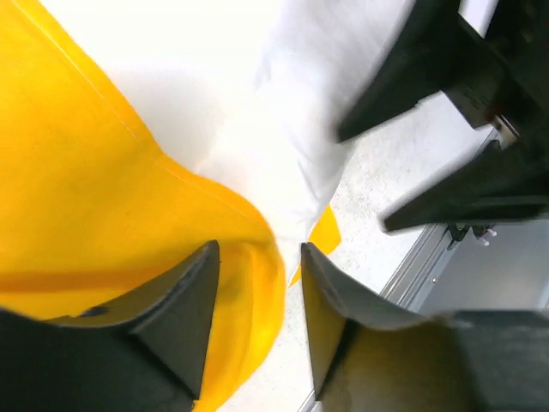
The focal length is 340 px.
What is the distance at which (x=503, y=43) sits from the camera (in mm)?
170

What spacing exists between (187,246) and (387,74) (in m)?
0.155

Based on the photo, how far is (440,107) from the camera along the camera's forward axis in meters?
0.475

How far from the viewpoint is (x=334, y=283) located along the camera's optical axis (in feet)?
0.310

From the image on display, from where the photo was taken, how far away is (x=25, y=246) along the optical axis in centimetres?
15.8

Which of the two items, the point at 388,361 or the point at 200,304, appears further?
the point at 200,304

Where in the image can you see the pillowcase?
[86, 189]

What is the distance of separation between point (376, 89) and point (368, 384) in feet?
0.591

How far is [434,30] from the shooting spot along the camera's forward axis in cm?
17.6

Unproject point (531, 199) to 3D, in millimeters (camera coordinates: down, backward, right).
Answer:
(-5, -174, 135)

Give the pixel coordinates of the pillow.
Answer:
(283, 129)

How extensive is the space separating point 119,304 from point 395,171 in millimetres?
403

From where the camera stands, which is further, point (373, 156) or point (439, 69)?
point (373, 156)

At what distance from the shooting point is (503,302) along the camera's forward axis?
679 millimetres

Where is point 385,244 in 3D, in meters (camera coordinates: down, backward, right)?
(0.044, -0.429, 0.144)

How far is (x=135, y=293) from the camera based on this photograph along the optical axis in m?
0.088

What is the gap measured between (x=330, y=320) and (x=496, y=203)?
0.494 feet

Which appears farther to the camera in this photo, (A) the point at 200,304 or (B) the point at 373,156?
(B) the point at 373,156

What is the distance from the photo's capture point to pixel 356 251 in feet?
1.299
